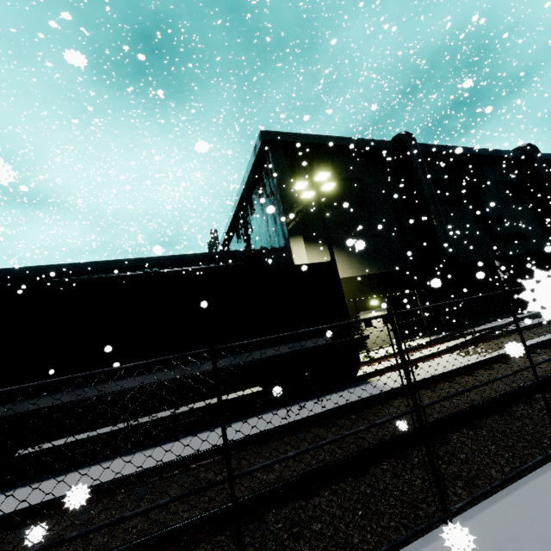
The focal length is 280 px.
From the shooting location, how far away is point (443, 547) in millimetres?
2494

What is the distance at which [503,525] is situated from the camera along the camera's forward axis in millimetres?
2602

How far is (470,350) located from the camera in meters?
10.5

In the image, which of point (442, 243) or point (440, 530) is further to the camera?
point (442, 243)

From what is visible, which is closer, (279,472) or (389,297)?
(279,472)

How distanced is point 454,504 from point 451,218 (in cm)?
2635

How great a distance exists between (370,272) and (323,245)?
13.3 ft

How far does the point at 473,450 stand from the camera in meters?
3.77

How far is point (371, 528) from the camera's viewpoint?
9.23ft

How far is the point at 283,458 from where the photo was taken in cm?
241

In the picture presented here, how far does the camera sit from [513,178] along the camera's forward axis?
28984mm

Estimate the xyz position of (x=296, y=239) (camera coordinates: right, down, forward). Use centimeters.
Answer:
(138, -233, 1800)

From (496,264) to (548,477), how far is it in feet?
89.1

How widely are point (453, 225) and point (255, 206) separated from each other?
17.5 m

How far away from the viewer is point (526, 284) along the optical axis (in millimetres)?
795

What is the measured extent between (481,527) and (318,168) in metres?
21.0

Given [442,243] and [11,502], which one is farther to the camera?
[442,243]

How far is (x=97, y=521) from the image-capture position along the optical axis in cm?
383

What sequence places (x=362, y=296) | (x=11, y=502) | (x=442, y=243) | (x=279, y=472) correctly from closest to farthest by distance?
(x=279, y=472) → (x=11, y=502) → (x=362, y=296) → (x=442, y=243)

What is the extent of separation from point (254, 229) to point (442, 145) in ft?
61.0

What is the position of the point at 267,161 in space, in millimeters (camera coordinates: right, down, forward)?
(-592, -8255, 19938)

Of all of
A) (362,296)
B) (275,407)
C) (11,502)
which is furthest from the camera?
(362,296)

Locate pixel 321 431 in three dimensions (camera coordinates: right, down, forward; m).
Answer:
(0.91, 3.09, 5.45)
